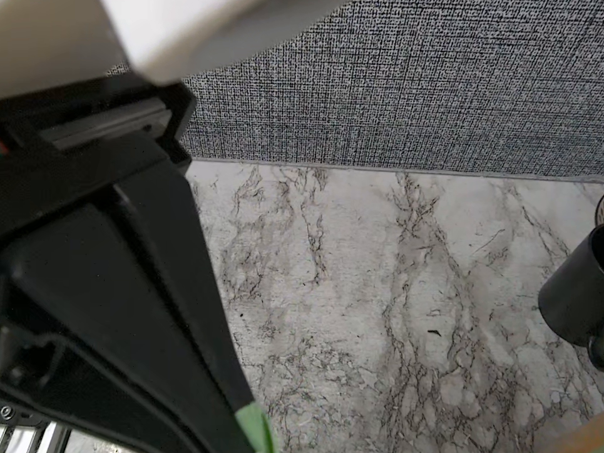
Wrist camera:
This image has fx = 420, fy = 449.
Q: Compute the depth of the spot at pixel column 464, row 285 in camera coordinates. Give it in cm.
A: 50.3
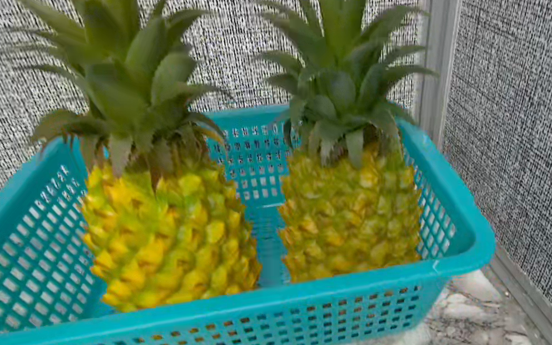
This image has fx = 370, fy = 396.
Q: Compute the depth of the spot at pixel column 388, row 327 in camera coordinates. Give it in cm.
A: 27.4
